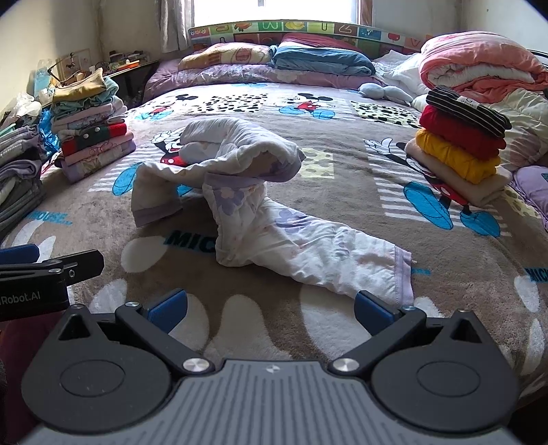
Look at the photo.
How long would a straight line from the Mickey Mouse blanket near <343, 192> to point <455, 217> be? Round it.

approximately 22 cm

Ranking point <388, 68> and point <455, 217> by distance from the camera, which comes out farther?

point <388, 68>

What's the z-distance of the Mickey Mouse blanket near <343, 192> from the camera? Round it.

approximately 42 cm

How far is point <82, 174> located from point <264, 59>? Round it.

approximately 117 cm

How far apart are point <388, 68> and point <465, 269> in real space, point to point? Round it.

approximately 134 cm

